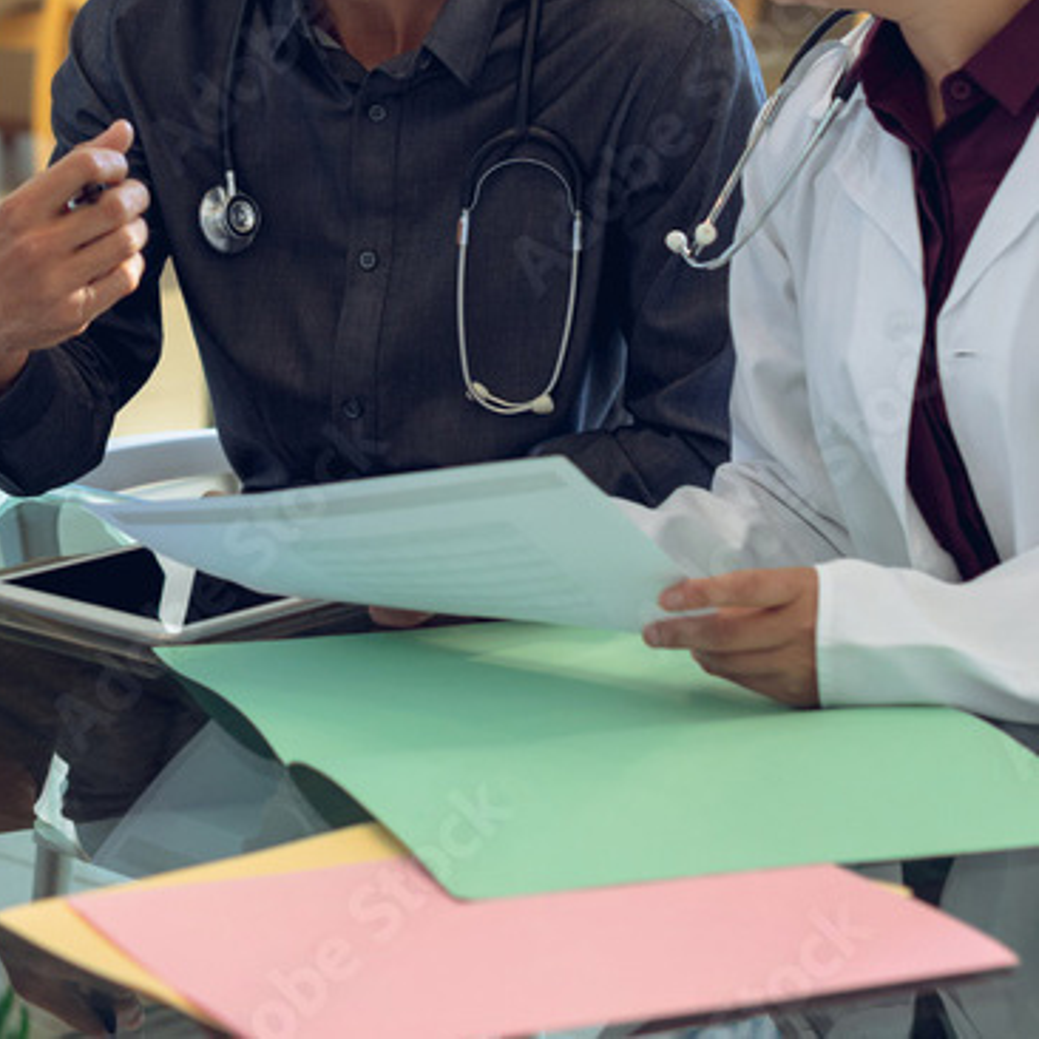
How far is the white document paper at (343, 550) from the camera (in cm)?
272.7
